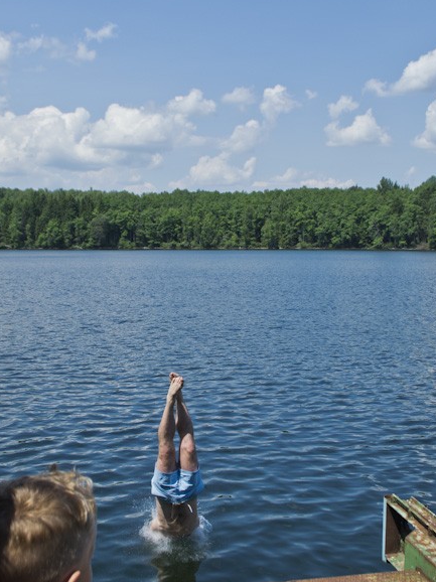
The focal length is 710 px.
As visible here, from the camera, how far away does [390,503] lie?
7.13 metres

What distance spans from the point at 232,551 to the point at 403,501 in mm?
2679

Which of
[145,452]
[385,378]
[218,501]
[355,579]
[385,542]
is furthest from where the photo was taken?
[385,378]

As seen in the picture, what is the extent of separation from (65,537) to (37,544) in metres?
0.08

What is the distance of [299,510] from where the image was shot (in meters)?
10.3

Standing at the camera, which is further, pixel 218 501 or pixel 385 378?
pixel 385 378

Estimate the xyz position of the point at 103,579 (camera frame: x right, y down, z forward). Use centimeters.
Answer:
(-134, 336, 813)

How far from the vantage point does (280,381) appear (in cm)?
1944

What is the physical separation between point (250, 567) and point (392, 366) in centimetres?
1444

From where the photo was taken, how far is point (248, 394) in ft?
58.5

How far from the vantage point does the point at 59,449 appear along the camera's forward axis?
13.2 meters

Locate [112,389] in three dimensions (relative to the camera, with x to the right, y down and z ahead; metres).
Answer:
(-2.73, 2.54, 18.27)

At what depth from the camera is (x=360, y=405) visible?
16.8 metres

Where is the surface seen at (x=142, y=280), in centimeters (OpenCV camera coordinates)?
(-683, -93, 6437)

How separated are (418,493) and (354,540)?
2440mm

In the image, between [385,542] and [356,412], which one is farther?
[356,412]

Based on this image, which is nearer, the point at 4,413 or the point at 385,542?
the point at 385,542

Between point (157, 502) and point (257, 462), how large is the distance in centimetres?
395

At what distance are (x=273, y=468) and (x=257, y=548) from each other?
323 centimetres

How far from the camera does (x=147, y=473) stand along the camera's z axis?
38.8ft

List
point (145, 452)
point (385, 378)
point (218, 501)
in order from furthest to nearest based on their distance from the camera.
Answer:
point (385, 378) > point (145, 452) > point (218, 501)

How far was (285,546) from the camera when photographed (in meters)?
9.07

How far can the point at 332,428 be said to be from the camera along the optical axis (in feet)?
48.5
